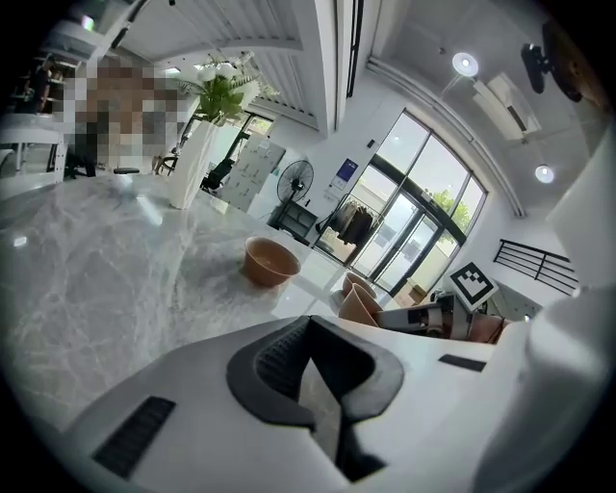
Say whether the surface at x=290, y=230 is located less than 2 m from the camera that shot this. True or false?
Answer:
false
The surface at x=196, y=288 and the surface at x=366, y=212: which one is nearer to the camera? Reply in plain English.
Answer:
Closer: the surface at x=196, y=288
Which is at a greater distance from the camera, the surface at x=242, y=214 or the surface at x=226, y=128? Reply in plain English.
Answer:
It's the surface at x=226, y=128.
